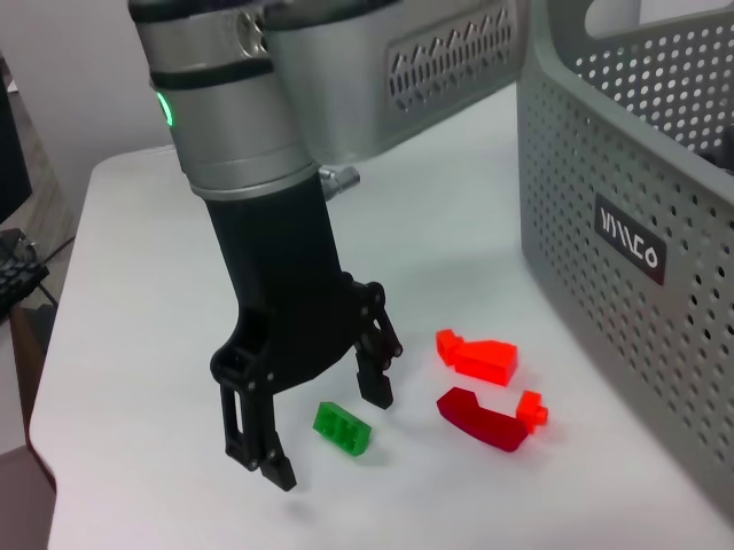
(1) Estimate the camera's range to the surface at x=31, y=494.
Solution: I'd estimate 713 mm.
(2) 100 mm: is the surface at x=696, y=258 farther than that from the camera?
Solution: Yes
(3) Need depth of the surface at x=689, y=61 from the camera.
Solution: 478 mm.
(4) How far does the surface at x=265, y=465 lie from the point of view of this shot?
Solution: 315 mm or so.
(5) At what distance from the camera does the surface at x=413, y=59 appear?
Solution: Its depth is about 236 mm.
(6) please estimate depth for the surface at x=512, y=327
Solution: Estimated at 431 mm.
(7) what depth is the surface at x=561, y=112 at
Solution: Maybe 336 mm.
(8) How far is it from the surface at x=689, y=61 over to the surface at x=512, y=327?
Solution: Looks like 225 mm.
